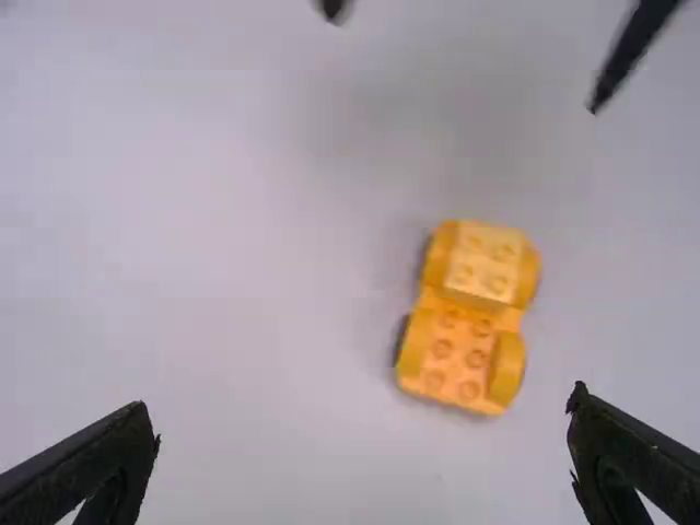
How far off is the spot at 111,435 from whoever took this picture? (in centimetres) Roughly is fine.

~8 cm

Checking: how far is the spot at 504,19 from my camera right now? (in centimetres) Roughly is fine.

~32 cm

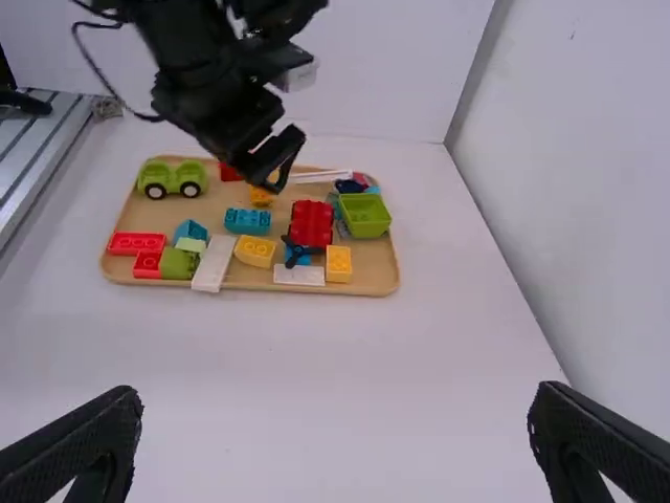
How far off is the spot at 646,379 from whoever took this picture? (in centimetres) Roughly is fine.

~42 cm

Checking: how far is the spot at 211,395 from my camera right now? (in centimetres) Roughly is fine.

~41 cm

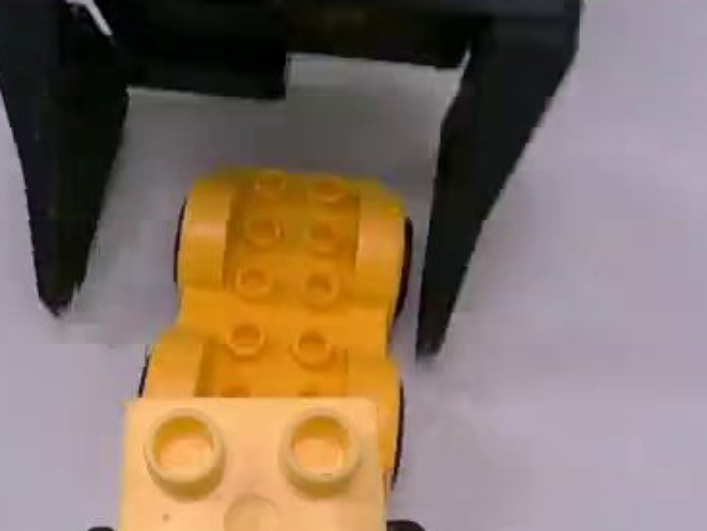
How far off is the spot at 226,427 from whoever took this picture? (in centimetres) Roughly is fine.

~9 cm

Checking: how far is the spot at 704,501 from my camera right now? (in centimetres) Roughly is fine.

~19 cm

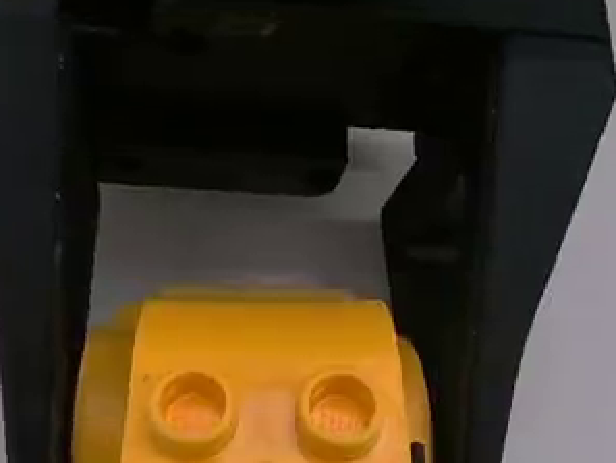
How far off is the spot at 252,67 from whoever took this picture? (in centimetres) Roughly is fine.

~13 cm

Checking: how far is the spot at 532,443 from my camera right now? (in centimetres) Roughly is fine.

~16 cm

